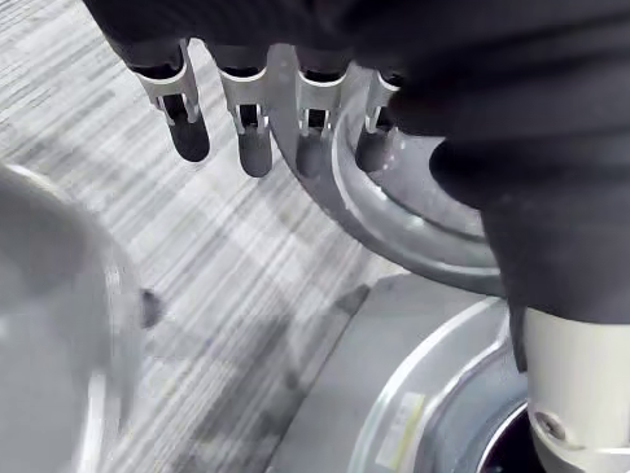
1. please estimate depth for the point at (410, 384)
20.4 inches
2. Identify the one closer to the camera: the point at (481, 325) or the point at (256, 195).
the point at (481, 325)
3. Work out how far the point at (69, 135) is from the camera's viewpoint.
22.3 inches
